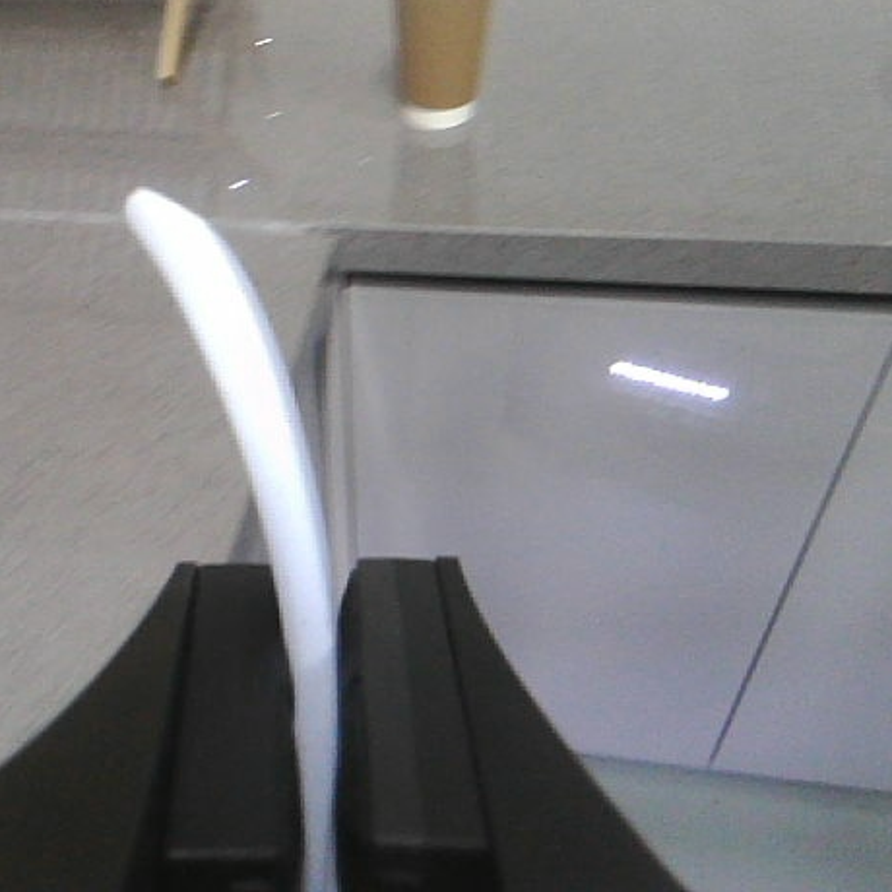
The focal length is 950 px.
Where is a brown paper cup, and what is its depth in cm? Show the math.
Position in the image: (445, 41)
Edges: (396, 46), (485, 46)
Apparent span = 485 - 396 = 89 px
Physical span ≈ 7.4 cm
Distance = focal length · physical span / apparent span = 950 · 7.4 / 89 = 79.0 cm
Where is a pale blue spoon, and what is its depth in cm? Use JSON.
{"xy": [256, 398], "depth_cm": 10.3}
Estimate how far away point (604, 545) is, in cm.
92.3
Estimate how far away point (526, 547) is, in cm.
92.5
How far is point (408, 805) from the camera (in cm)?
7.7
